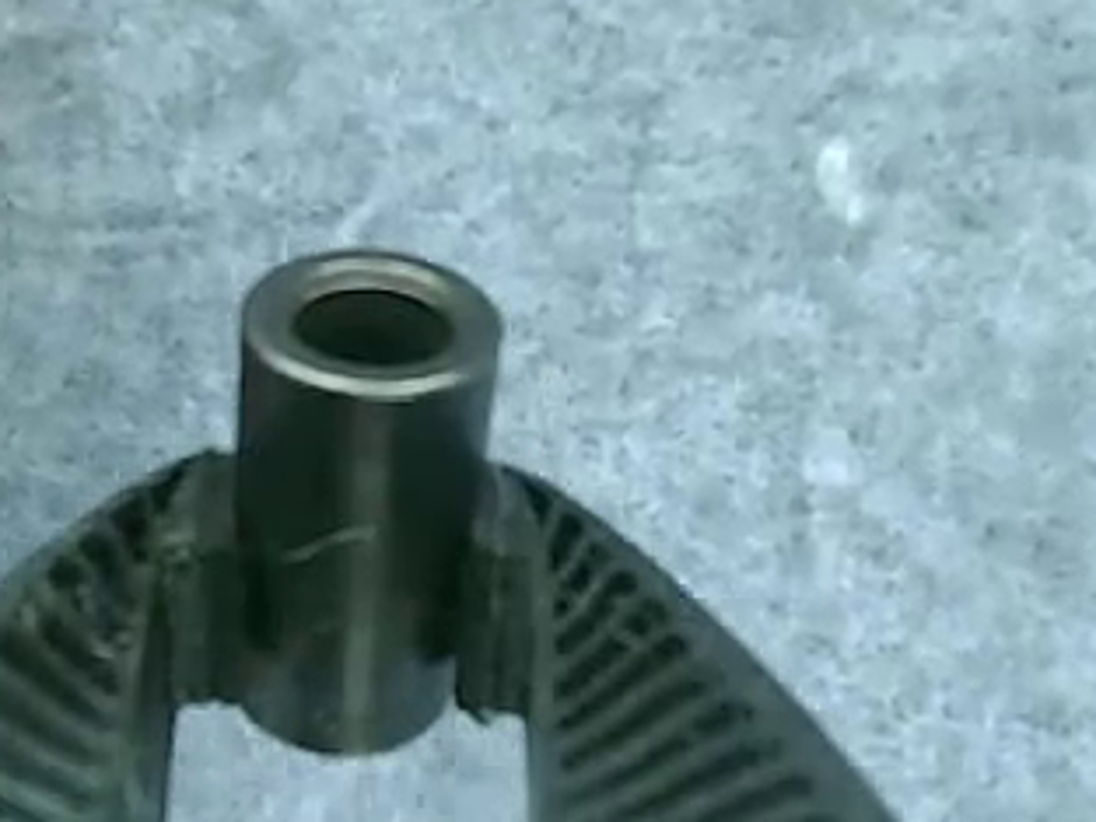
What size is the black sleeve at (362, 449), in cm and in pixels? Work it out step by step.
True size ≈ 3.8 cm
Edges: (343, 754), (375, 248)
Size in the image = √((375 − 343)² + (754 − 248)²) = 507 px
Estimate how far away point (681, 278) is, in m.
0.175
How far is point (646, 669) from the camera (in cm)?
10.1
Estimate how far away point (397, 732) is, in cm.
11.8
